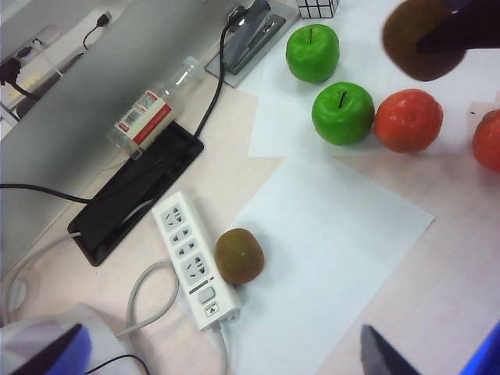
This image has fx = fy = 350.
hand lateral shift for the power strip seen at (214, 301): 5 centimeters to the left
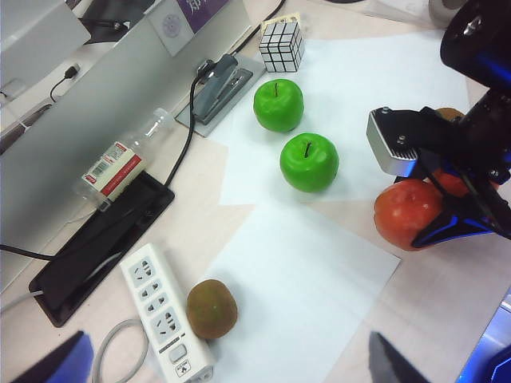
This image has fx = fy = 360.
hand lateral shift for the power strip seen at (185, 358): 8 centimeters to the left
